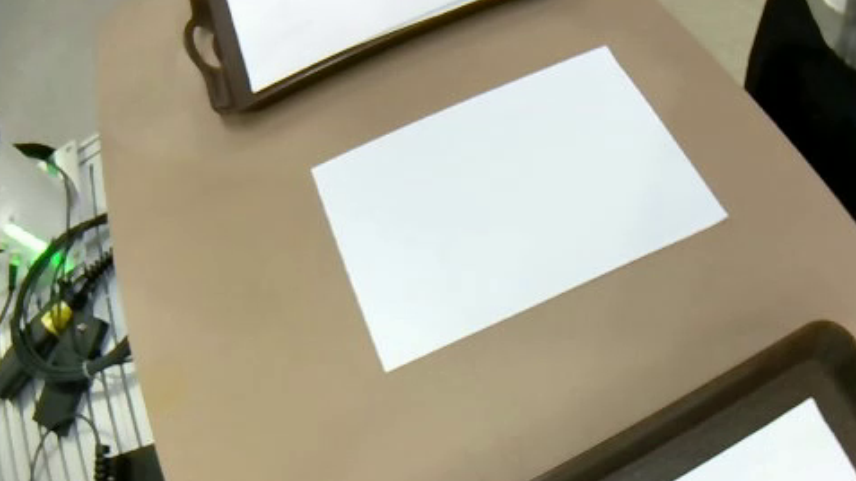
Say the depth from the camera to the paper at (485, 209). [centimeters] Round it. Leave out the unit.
52
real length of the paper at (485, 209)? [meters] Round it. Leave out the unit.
0.29
